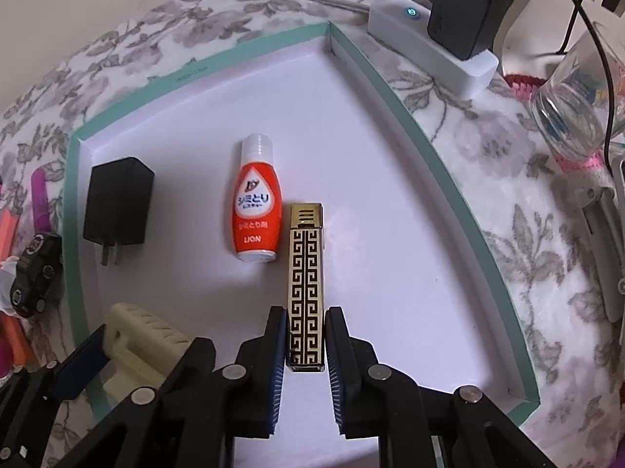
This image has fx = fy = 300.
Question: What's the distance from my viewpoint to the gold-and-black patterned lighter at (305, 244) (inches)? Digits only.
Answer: 5.6

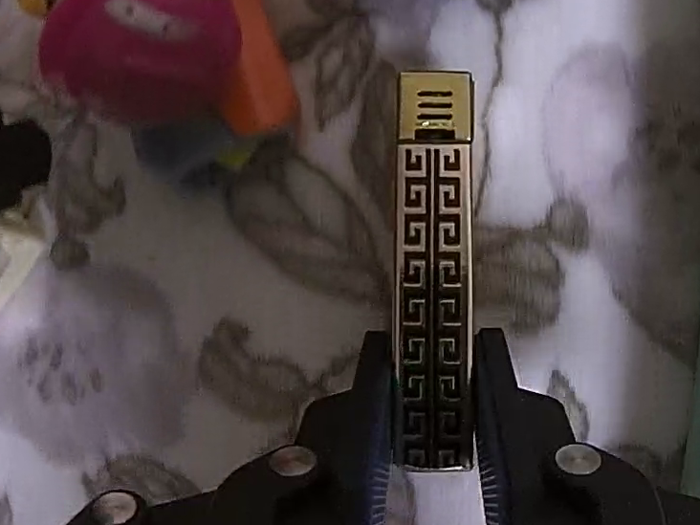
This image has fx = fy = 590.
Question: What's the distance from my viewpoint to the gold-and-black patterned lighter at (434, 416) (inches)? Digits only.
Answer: 4.3

